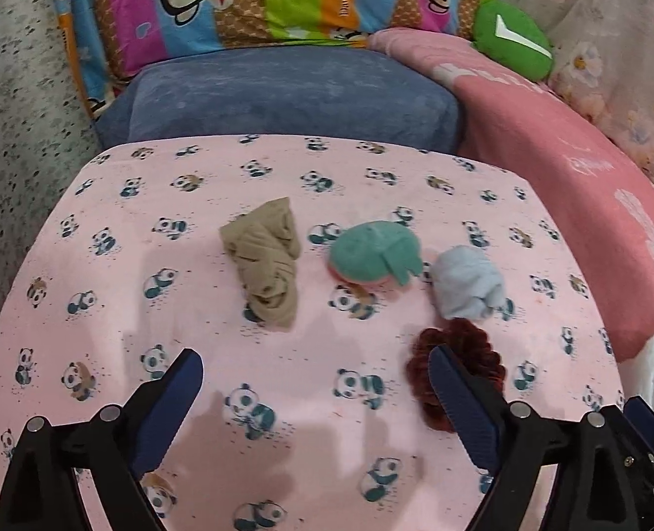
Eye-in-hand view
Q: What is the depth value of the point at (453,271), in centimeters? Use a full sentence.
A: From the viewpoint of this photo, the point at (453,271) is 21.9 cm away.
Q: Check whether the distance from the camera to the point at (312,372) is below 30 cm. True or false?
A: True
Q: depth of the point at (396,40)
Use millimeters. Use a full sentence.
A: The point at (396,40) lies at roughly 719 mm from the camera.
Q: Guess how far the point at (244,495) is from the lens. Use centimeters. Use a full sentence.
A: The point at (244,495) lies at roughly 14.2 cm from the camera.
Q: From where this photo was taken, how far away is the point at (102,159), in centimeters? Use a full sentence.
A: The point at (102,159) sits 32.5 cm from the camera.
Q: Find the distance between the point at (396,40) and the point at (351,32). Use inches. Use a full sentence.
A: From the point at (396,40) to the point at (351,32) it is 5.6 in.
